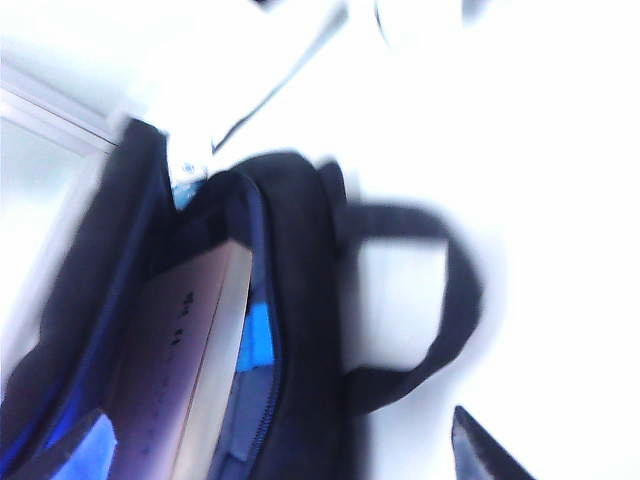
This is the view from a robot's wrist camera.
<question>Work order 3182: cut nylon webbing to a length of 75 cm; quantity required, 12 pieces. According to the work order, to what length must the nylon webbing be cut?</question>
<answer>The nylon webbing must be cut to a length of 75 cm.</answer>
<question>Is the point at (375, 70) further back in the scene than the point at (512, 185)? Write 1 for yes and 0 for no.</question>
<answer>1</answer>
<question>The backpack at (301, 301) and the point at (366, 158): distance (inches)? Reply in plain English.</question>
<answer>4.5 inches</answer>
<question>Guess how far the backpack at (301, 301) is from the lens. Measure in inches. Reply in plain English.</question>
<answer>Close to 10.0 inches.</answer>
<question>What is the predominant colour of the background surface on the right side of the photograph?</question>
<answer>White</answer>
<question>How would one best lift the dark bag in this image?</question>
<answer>By its strap loop</answer>
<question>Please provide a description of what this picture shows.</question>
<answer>An open, dark fabric bag with a zip and a strap loop holds what appears to be a book, along with a bright blue item, against a very bright, overexposed background.</answer>
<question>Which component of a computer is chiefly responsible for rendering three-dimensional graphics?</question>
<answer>The graphics processing unit (GPU)</answer>
